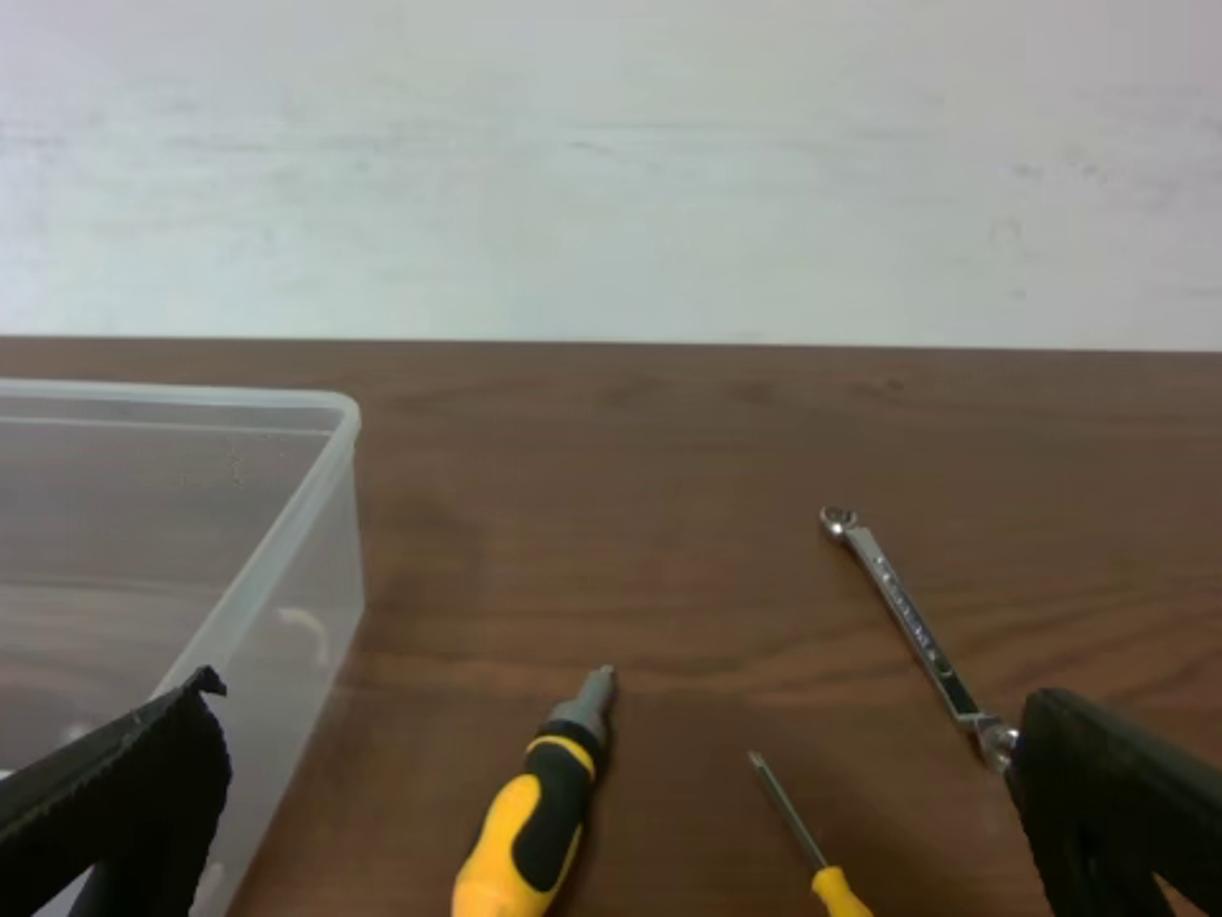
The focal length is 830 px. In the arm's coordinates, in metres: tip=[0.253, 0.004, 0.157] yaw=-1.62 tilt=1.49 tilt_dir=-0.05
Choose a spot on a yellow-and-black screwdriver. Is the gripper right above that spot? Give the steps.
Yellow-and-black screwdriver: at (520, 862)
Spot straight below the gripper: below the image
Offset right in the image: about -0.028 m
Offset up in the image: about 0.080 m
Image right, in the arm's axes = (cos(yaw), sin(yaw)) = (cos(-1.62), sin(-1.62)) = (-0.049, -0.999)
Image up, in the arm's axes = (-sin(yaw), cos(yaw)) = (0.999, -0.049)
Move = offset right * image right + offset up * image up = -0.028 * (-0.049, -0.999) + 0.080 * (0.999, -0.049) = (0.081, 0.024) m
Target = tip + move = (0.253, 0.004) + (0.081, 0.024) = (0.334, 0.028) m
Length of the move = sqrt(0.081^2 + 0.024^2) = 0.084 m
Lined up (within 0.02 m)? 0.084 >= 0.02, so no
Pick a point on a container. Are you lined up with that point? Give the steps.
Container: at (85, 536)
Spot straight below the gripper: below the image
Offset right in the image: about -0.235 m
Offset up in the image: about 0.229 m
Image right, in the arm's axes = (cos(yaw), sin(yaw)) = (cos(-1.62), sin(-1.62)) = (-0.049, -0.999)
Image up, in the arm's axes = (-sin(yaw), cos(yaw)) = (0.999, -0.049)
Move = offset right * image right + offset up * image up = -0.235 * (-0.049, -0.999) + 0.229 * (0.999, -0.049) = (0.240, 0.224) m
Target = tip + move = (0.253, 0.004) + (0.240, 0.224) = (0.493, 0.228) m
Length of the move = sqrt(0.240^2 + 0.224^2) = 0.328 m
Lined up (within 0.02 m)? 0.328 >= 0.02, so no
